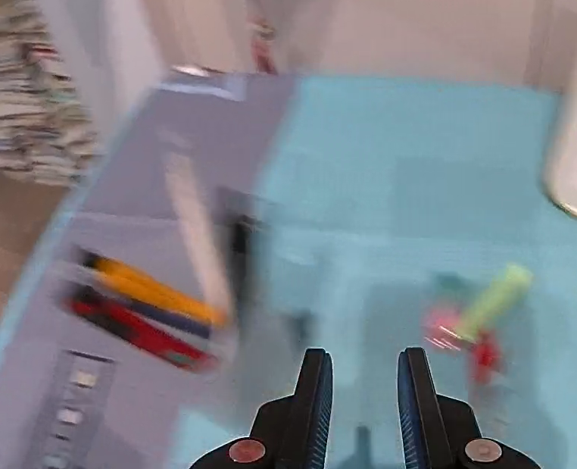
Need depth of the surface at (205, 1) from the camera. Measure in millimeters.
633 millimeters or so.

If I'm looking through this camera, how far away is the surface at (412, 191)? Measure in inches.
It's 12.7 inches away.

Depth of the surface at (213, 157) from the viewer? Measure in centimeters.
Somewhere near 38.3 centimeters.

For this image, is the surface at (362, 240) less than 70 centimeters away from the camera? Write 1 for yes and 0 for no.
1

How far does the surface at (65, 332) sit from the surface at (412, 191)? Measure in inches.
Looks like 10.6 inches.

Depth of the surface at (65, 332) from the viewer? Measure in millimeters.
303 millimeters from the camera.

